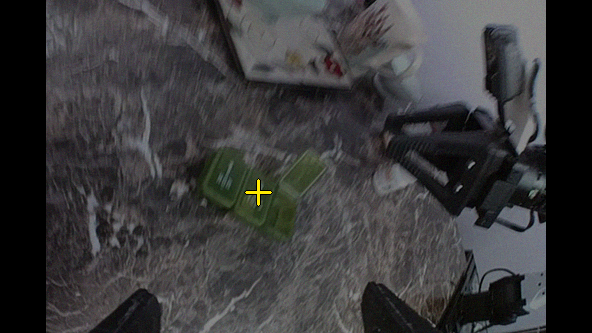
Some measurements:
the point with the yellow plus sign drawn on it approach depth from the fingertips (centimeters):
14
